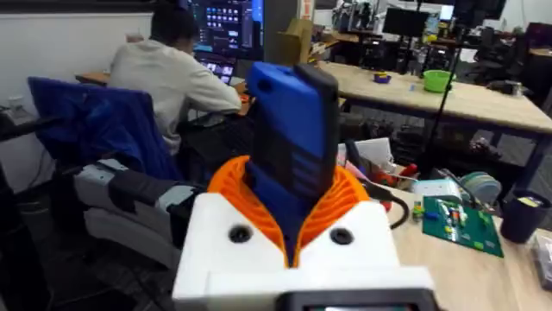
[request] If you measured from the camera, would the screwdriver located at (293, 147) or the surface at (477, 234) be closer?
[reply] screwdriver located at (293, 147)
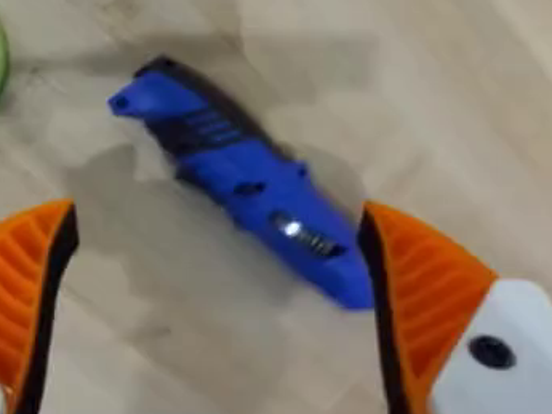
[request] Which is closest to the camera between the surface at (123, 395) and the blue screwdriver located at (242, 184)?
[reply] blue screwdriver located at (242, 184)
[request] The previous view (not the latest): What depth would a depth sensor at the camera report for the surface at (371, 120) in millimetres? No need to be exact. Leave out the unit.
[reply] 3125
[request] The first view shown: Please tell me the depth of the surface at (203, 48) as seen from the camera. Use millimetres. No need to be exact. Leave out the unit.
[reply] 1995
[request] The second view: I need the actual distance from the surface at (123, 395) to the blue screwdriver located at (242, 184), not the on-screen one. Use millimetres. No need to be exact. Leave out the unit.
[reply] 170
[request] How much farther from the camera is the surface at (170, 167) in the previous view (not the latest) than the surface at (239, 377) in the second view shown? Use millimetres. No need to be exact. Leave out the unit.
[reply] 791
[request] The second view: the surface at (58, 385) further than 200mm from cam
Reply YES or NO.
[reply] YES
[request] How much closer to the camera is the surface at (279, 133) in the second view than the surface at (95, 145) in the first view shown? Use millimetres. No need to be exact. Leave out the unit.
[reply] 690
